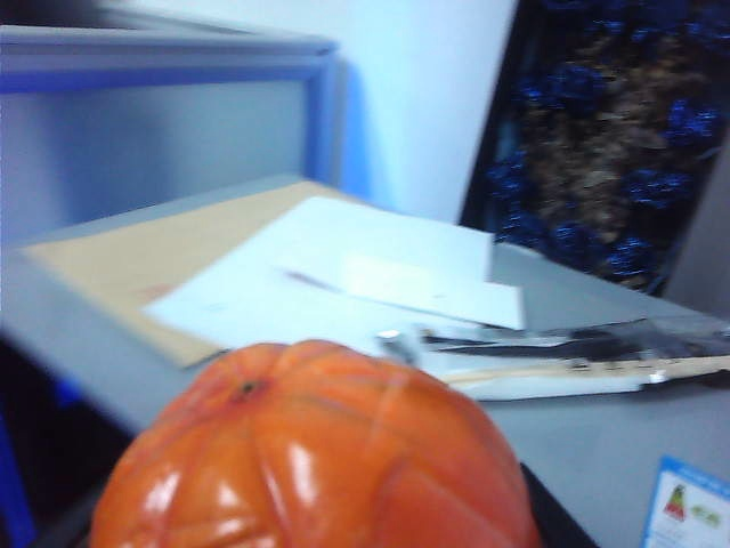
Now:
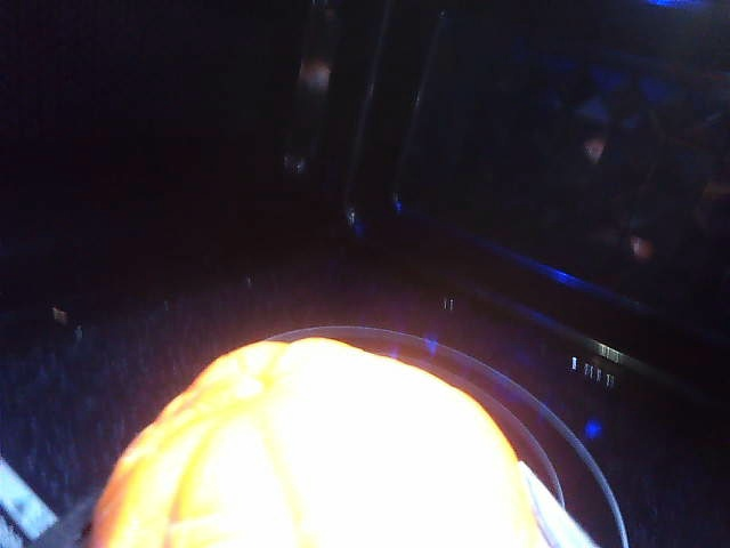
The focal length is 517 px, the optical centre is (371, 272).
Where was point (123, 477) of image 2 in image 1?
on the gripper
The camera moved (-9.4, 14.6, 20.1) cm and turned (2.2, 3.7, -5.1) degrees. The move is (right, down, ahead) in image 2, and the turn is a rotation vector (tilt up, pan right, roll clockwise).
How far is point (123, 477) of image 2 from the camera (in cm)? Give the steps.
Same point in image 1: it moves with the camera, so can't triangulate
Depth ≈ 7.8 cm
